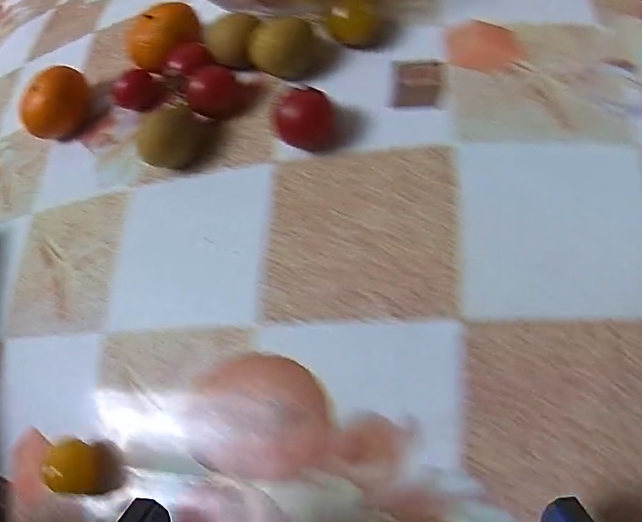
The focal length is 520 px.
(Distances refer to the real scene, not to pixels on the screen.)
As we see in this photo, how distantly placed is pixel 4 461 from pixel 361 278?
17.2 cm

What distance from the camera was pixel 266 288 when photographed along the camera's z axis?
6.90 inches

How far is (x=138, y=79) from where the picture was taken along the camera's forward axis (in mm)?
222

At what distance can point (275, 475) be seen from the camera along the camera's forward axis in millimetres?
150

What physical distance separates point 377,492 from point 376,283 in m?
0.065

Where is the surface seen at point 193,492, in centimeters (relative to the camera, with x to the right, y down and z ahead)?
(-4.3, 7.4, 15.5)

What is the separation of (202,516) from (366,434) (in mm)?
61

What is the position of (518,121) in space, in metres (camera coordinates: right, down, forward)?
(0.069, -0.053, 0.173)

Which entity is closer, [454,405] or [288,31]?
[454,405]

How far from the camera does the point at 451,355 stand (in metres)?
0.149

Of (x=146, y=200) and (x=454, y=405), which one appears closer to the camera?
(x=454, y=405)

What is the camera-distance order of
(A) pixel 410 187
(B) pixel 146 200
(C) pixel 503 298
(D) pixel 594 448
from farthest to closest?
(B) pixel 146 200
(A) pixel 410 187
(C) pixel 503 298
(D) pixel 594 448

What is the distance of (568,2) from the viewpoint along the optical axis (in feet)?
0.624

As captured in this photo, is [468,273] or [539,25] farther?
[539,25]

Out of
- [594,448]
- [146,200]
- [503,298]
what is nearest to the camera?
[594,448]

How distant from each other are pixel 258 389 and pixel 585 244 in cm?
11.5

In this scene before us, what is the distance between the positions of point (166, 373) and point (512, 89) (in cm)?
16.2

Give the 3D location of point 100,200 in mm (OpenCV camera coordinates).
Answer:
(-98, -30, 219)

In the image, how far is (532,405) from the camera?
136 millimetres

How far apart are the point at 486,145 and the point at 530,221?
33mm

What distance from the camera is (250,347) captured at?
0.169 metres

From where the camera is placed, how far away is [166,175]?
0.691 ft

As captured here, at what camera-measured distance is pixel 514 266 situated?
6.04 inches
